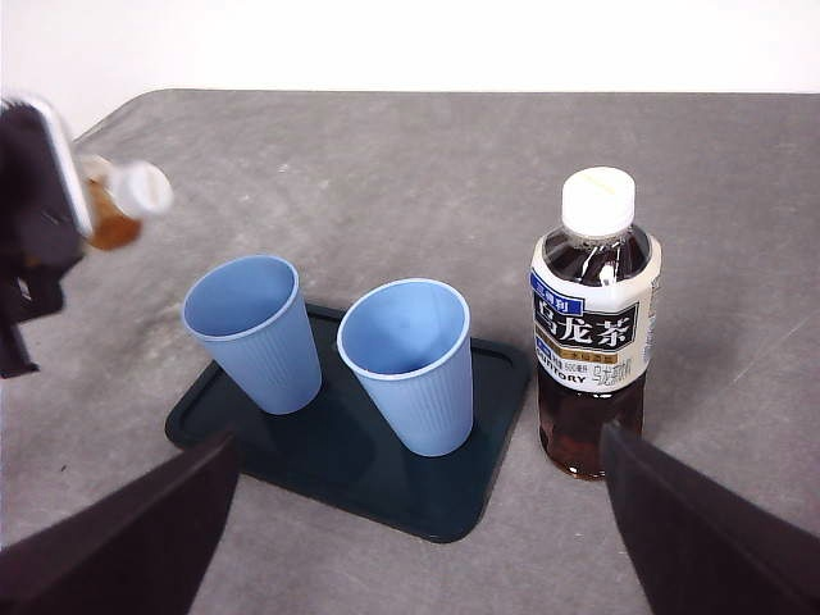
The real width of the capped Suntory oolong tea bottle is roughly 5.8 centimeters.
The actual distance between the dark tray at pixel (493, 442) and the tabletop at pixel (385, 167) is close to 39.1 centimeters.
